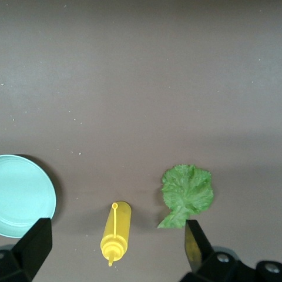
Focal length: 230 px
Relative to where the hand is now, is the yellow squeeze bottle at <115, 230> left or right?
left
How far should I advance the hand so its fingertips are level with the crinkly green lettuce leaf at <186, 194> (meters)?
approximately 0.331 meters
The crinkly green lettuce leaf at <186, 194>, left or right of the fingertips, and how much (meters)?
0.127 meters to the right
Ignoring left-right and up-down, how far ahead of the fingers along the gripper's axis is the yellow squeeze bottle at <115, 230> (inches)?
approximately 8.6 inches
